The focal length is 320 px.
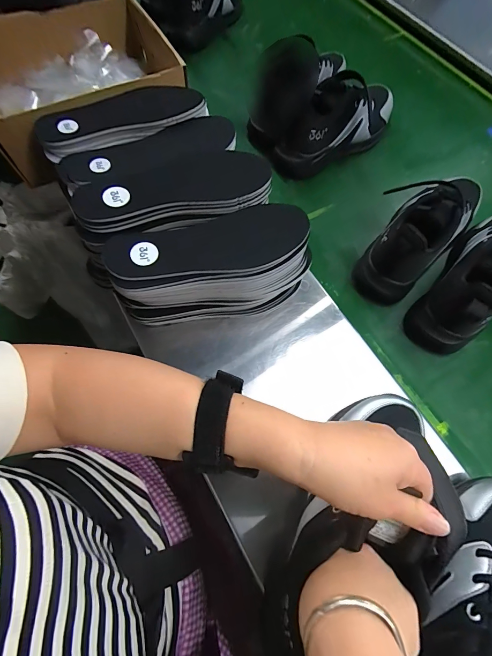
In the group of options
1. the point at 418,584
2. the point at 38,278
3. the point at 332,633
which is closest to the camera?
the point at 332,633

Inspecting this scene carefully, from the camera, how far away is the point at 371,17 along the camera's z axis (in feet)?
2.324

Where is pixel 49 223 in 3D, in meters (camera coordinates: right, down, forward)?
(-0.543, -0.287, 0.873)

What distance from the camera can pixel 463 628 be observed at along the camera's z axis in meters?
0.218

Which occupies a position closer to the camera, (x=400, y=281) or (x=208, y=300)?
(x=208, y=300)

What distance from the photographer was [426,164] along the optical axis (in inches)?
21.29

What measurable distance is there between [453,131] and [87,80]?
0.627 metres

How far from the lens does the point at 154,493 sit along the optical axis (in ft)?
1.225

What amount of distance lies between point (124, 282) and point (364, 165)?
452mm

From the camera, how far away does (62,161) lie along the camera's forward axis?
1.232 feet

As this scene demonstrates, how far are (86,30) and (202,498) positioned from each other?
71.1 cm

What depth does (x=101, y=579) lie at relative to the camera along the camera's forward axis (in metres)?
0.217

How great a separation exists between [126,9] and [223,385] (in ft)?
1.926

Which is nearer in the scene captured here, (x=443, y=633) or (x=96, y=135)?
(x=443, y=633)

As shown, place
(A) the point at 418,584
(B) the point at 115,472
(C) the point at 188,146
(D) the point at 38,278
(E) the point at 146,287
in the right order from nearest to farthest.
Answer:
(A) the point at 418,584 < (E) the point at 146,287 < (B) the point at 115,472 < (C) the point at 188,146 < (D) the point at 38,278

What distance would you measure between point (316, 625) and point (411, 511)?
0.088 m

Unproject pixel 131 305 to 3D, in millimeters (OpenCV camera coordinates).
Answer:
(-128, -25, 353)

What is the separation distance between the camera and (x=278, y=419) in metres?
0.211

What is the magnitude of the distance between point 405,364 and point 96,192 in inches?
17.05

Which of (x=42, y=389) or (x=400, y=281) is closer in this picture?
(x=42, y=389)

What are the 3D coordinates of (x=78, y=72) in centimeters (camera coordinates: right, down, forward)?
(-26.5, -40.5, 50.1)

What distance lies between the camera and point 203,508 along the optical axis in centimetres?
42.9

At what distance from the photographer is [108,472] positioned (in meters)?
0.338
